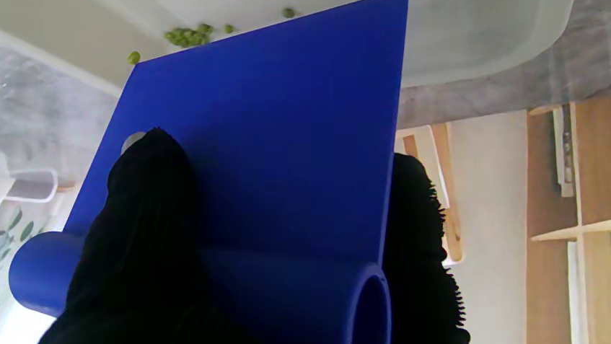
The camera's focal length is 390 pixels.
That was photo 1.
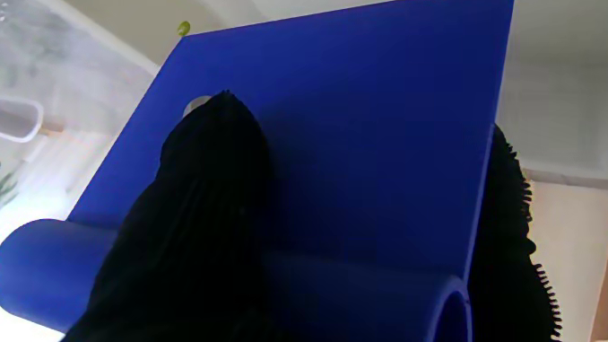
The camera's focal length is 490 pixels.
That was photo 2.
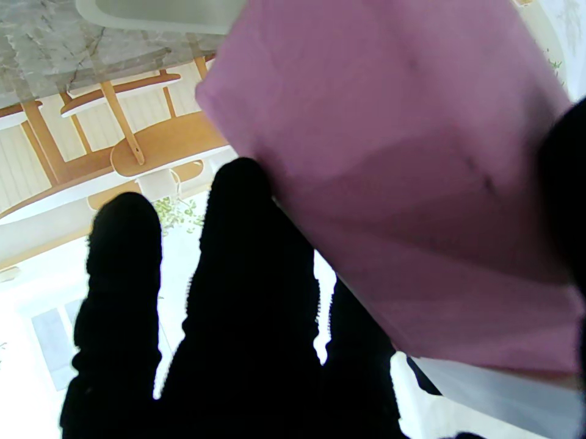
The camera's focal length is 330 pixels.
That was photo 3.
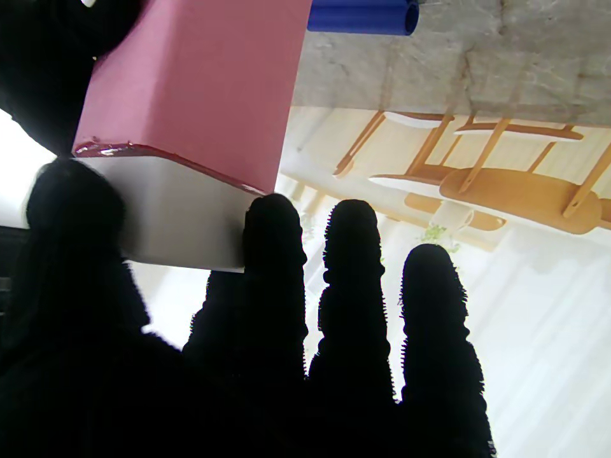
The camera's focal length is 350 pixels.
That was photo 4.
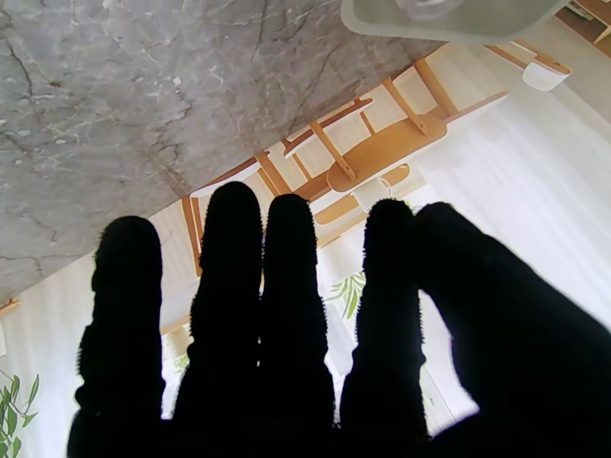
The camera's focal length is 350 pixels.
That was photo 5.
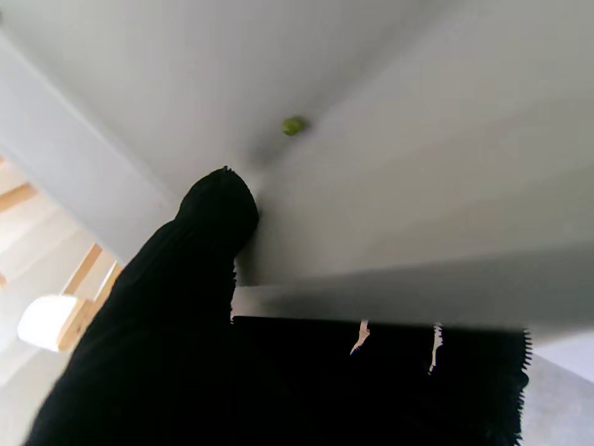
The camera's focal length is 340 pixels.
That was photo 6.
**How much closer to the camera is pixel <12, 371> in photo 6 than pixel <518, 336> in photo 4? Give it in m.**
0.080 metres.

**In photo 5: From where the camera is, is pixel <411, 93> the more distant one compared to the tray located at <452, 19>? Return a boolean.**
True

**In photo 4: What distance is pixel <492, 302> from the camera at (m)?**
0.372 metres.

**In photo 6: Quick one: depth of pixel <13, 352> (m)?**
0.270 metres.

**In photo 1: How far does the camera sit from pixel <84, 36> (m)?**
0.198 metres.

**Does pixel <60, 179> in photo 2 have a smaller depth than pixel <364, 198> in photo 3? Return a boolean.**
False

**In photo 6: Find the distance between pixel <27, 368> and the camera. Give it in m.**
0.267 metres.

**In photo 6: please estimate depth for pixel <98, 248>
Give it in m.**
0.352 metres.

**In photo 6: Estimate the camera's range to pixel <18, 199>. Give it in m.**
0.346 metres.

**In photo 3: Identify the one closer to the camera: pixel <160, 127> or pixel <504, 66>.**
Pixel <504, 66>.

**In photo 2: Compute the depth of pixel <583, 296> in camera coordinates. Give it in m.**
0.346 metres.

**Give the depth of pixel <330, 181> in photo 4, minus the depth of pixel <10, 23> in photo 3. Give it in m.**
0.460 metres.

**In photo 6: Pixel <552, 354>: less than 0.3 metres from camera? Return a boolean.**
True

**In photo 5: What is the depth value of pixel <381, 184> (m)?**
0.487 metres.

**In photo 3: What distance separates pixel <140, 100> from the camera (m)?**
0.428 metres.

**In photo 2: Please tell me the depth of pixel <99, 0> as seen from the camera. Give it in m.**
0.195 metres.

